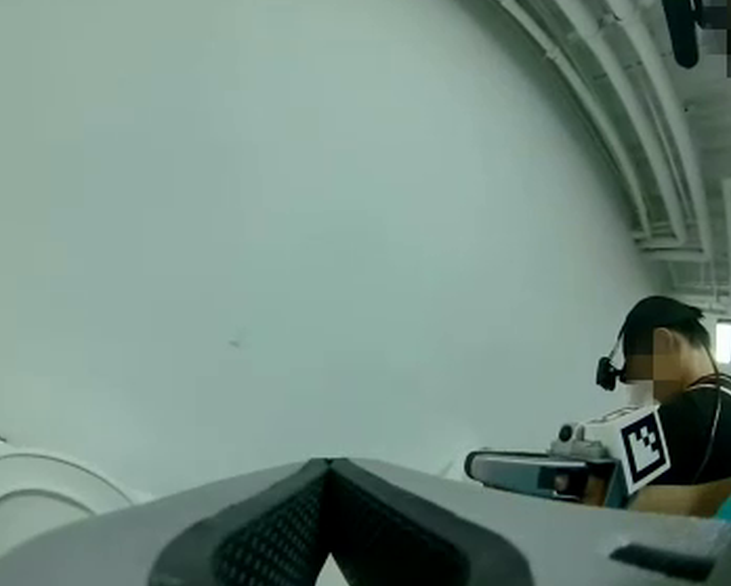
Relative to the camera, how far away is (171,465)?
0.549m

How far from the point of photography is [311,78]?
0.692m

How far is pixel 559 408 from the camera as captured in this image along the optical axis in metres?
1.266

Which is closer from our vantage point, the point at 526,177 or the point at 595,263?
the point at 526,177

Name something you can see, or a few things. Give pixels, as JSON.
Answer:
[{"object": "raised seat", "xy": [28, 509]}]

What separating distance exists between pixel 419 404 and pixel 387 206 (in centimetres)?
54.3

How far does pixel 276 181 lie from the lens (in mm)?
659

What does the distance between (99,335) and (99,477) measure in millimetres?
290

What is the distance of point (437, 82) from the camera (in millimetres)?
891

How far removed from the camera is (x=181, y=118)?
55.2 centimetres

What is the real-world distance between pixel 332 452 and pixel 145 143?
82.6 cm

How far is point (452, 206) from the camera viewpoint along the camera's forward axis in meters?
0.912

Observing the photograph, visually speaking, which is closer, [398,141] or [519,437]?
[398,141]

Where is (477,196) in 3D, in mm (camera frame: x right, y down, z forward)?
(354, -301, 966)

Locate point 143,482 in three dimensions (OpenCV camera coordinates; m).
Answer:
(-0.468, 0.411, 0.516)

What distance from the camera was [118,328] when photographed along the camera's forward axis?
1.657 feet

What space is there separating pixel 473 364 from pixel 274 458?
648 millimetres

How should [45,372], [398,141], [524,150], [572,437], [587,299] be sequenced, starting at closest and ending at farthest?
[572,437] → [45,372] → [398,141] → [524,150] → [587,299]
